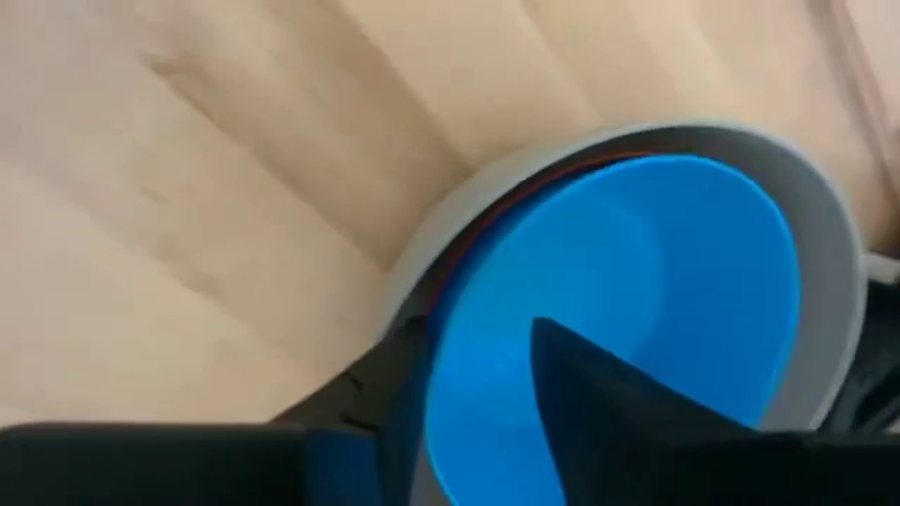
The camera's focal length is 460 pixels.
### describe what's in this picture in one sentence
A dark gripper reaches over a bright blue container nested inside a larger grey one on a light wooden surface.

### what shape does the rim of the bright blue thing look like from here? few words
A rounded oval

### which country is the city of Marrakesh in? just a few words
Morocco

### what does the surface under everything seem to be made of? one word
Wood

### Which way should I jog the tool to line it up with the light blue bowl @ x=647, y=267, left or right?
right

